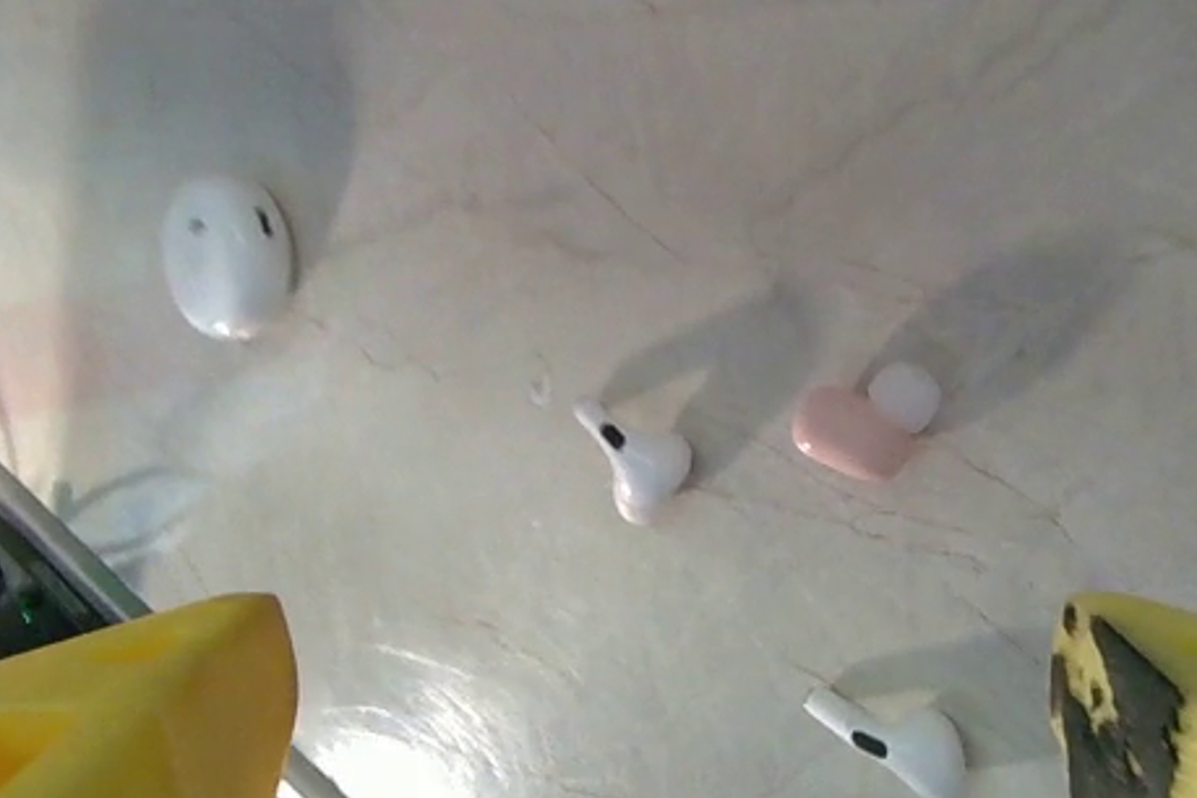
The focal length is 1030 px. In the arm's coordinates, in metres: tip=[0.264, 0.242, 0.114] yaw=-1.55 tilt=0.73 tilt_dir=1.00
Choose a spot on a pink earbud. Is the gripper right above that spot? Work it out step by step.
Pink earbud: at (856, 423)
Where the gripper would land: (1026, 428)
Error right in the image ≈ -0.026 m
Error up in the image ≈ 0.000 m
Image right, in the arm's axes = (cos(yaw), sin(yaw)) = (cos(-1.55), sin(-1.55)) = (0.021, -1.000)
Image up, in the arm's axes = (-sin(yaw), cos(yaw)) = (1.000, 0.021)
Move = error right × image right + error up × image up = -0.026 × (0.021, -1.000) + 0.000 × (1.000, 0.021) = (-0.001, 0.026) m
New position = tip + move = (0.264, 0.242) + (-0.001, 0.026) = (0.263, 0.268) m
Length of the move = √((-0.001)² + 0.026²) = 0.026 m
Lined up (within 0.02 m)? 0.026 ≥ 0.02, so no
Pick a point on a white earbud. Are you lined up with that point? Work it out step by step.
White earbud: at (637, 462)
Where the gripper would land: (1026, 428)
Error right in the image ≈ -0.075 m
Error up in the image ≈ -0.015 m
Image right, in the arm's axes = (cos(yaw), sin(yaw)) = (cos(-1.55), sin(-1.55)) = (0.021, -1.000)
Image up, in the arm's axes = (-sin(yaw), cos(yaw)) = (1.000, 0.021)
Move = error right × image right + error up × image up = -0.075 × (0.021, -1.000) + (-0.015) × (1.000, 0.021) = (-0.017, 0.075) m
New position = tip + move = (0.264, 0.242) + (-0.017, 0.075) = (0.247, 0.317) m
Length of the move = √((-0.017)² + 0.075²) = 0.077 m
Lined up (within 0.02 m)? 0.077 ≥ 0.02, so no
